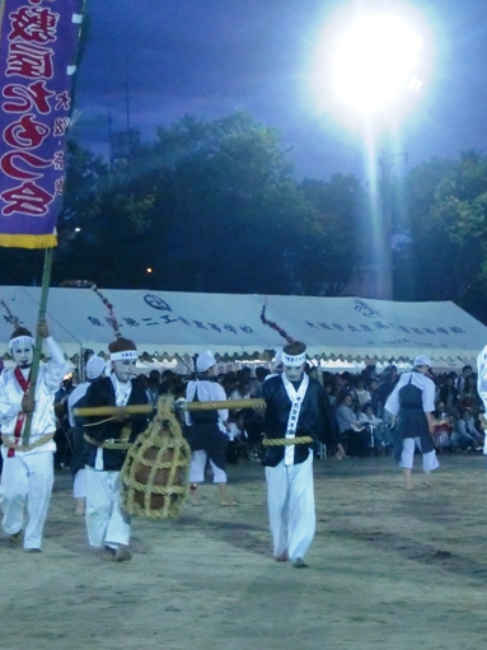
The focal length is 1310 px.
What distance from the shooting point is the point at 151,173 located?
4521cm

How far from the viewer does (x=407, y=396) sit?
1902 cm

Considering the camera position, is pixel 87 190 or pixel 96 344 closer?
pixel 96 344

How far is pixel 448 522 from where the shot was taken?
14461mm

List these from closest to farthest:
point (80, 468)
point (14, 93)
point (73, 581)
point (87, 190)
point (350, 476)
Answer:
point (73, 581) → point (14, 93) → point (80, 468) → point (350, 476) → point (87, 190)

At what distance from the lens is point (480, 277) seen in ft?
167

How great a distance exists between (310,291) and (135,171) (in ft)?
30.5

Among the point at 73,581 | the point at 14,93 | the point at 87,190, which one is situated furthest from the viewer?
the point at 87,190

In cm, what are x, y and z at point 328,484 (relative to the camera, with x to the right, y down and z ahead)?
(130, 242, 2000)

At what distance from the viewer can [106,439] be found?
1119 centimetres

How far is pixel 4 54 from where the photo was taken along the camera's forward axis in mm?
12541

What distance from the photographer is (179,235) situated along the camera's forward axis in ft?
150

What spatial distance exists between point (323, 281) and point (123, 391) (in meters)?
39.1

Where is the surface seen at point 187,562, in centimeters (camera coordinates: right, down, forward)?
(-48, 206, 1141)

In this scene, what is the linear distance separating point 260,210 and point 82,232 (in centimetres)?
669

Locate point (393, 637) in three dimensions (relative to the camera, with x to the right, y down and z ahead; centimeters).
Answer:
(89, 185, 778)

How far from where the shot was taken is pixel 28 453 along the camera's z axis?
1195 cm

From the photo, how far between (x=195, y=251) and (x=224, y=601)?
3693 centimetres

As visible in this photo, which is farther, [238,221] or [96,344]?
[238,221]

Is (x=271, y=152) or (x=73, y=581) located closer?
(x=73, y=581)

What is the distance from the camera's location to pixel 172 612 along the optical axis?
8.79 metres

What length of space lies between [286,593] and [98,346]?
13272mm

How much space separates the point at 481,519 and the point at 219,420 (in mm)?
4332
